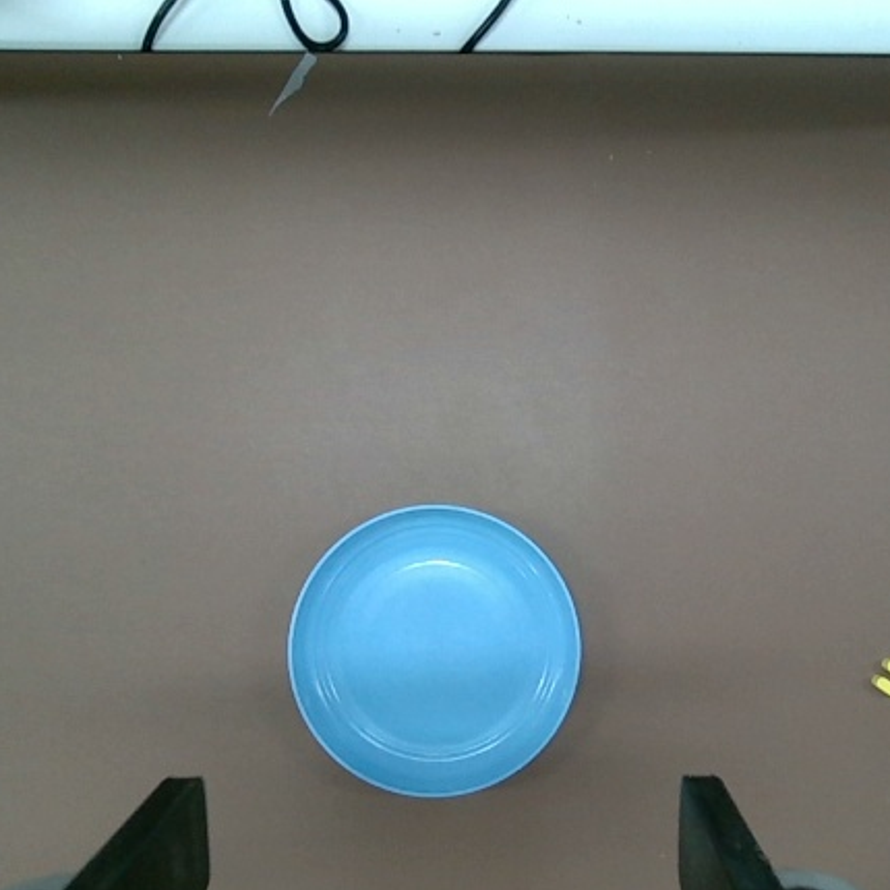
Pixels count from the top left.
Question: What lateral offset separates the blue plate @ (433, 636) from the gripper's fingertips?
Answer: Looks like 0.034 m to the left.

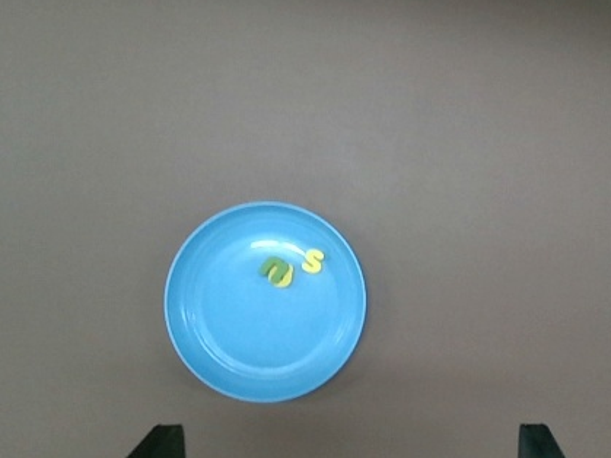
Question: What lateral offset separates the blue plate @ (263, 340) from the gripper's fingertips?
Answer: Looks like 0.118 m to the left.

